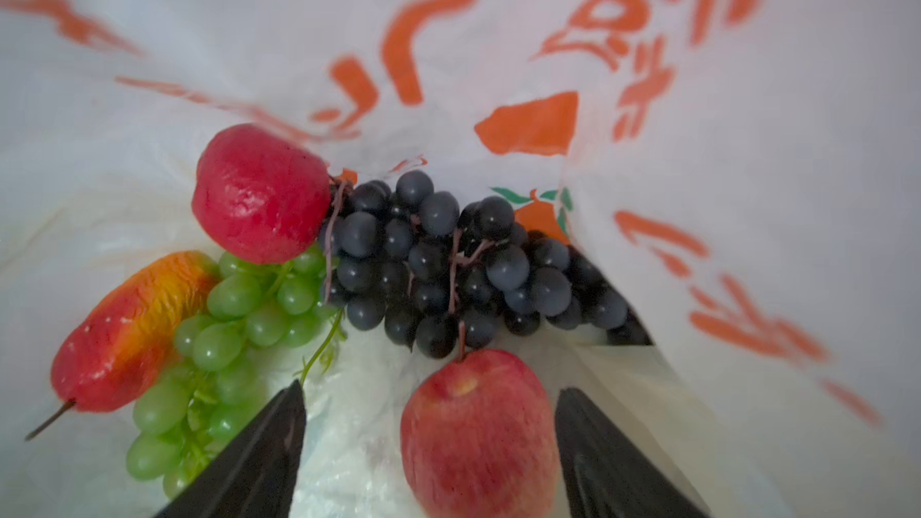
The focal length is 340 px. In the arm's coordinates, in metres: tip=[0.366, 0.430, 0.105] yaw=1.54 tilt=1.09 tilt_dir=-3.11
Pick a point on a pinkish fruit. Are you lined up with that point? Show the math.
Pinkish fruit: at (475, 441)
Spot straight below the gripper: (445, 427)
Error right in the picture: about 0.011 m
Error up in the picture: about -0.004 m
Picture right, in the arm's axes = (cos(yaw), sin(yaw)) = (cos(1.54), sin(1.54)) = (0.031, 1.000)
Picture up, in the arm's axes = (-sin(yaw), cos(yaw)) = (-1.000, 0.031)
Move = error right * picture right + error up * picture up = 0.011 * (0.031, 1.000) + (-0.004) * (-1.000, 0.031) = (0.004, 0.011) m
Target = tip + move = (0.366, 0.430) + (0.004, 0.011) = (0.370, 0.441) m
Distance to move = sqrt(0.004^2 + 0.011^2) = 0.012 m
Lined up (within 0.02 m)? 0.012 < 0.02, so yes
